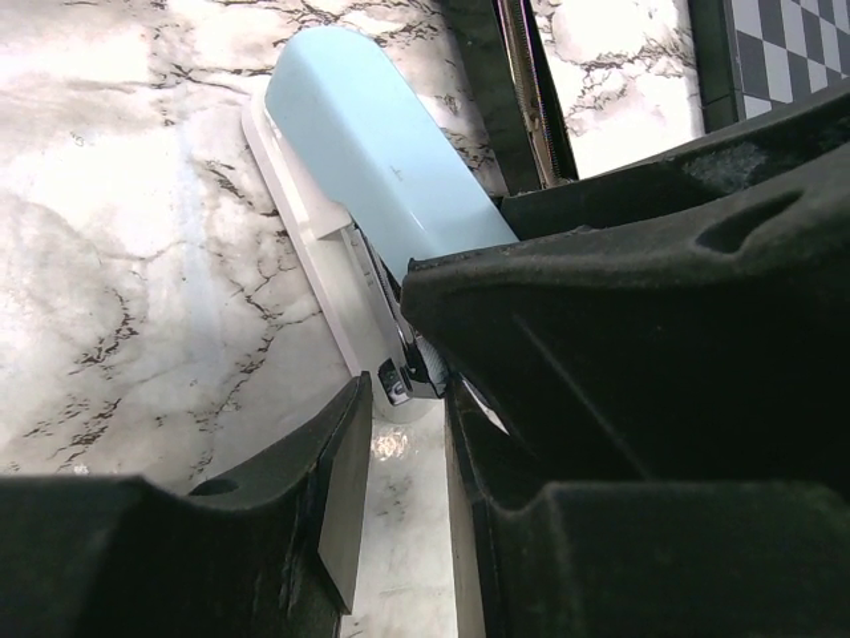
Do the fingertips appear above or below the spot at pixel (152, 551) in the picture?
above
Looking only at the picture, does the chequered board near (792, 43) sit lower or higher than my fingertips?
higher
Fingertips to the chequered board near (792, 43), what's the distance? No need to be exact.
15 in
